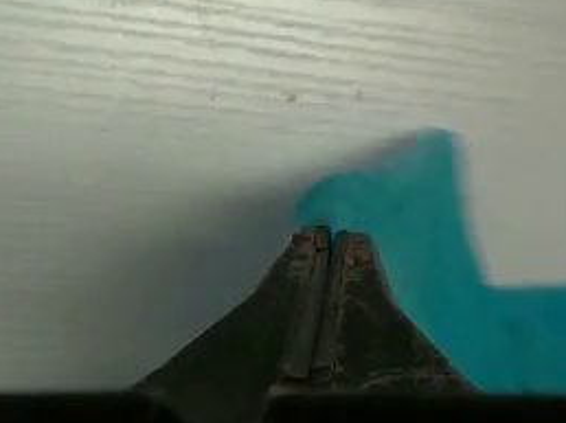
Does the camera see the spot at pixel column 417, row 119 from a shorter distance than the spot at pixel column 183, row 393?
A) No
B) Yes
A
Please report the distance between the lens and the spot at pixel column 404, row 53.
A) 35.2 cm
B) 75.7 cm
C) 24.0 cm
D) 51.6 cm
C
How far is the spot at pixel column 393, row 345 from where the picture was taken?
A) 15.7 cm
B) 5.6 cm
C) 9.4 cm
C
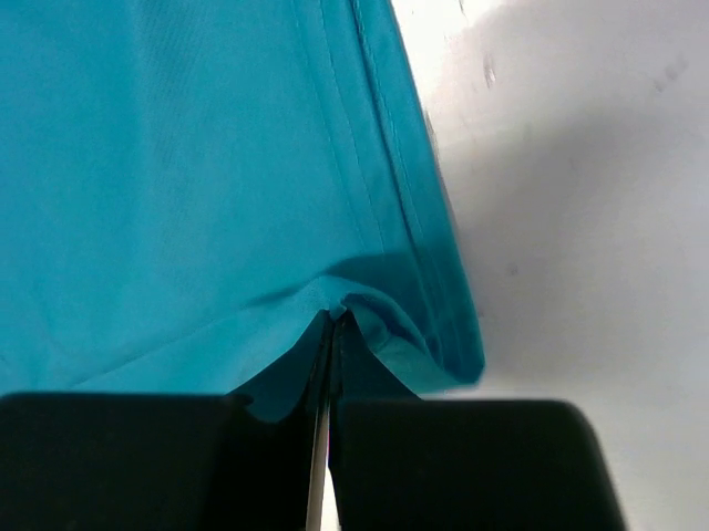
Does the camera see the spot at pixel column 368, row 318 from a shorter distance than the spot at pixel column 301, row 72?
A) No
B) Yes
A
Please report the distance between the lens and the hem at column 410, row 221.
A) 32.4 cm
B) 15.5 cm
B
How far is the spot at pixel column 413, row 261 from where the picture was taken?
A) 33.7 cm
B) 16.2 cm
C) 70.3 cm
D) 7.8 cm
B
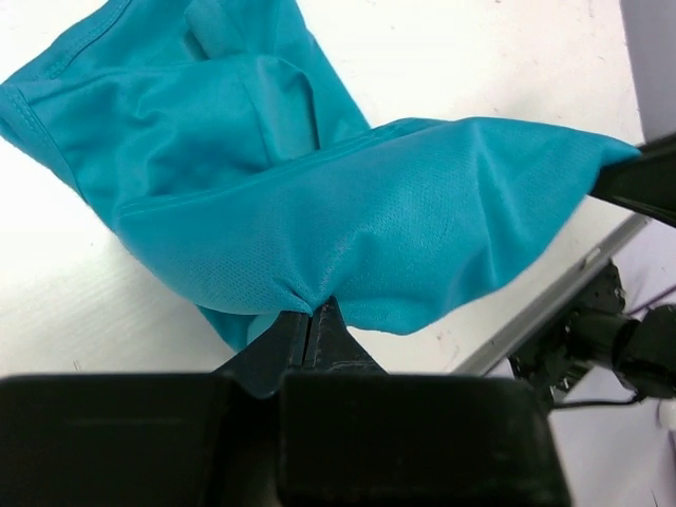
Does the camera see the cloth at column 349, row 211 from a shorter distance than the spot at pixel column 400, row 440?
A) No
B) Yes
A
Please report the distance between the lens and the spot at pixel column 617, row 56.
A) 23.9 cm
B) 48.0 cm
B
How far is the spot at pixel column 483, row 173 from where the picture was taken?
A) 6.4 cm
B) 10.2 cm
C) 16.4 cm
C
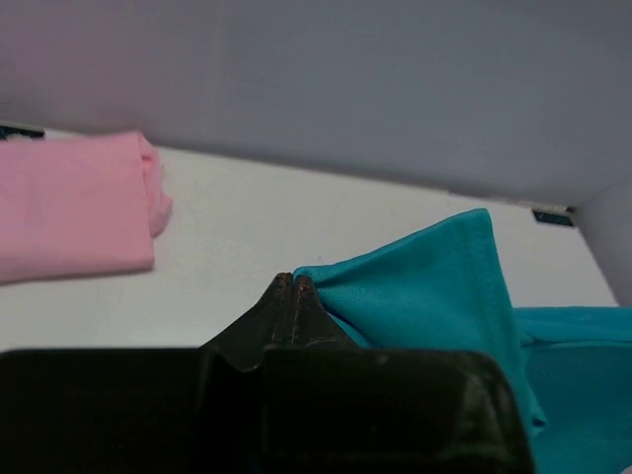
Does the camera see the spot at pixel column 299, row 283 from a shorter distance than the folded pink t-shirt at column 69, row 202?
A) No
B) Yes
B
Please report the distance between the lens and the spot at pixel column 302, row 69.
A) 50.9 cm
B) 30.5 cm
A
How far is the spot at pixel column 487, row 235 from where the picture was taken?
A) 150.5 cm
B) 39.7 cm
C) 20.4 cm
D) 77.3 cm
C
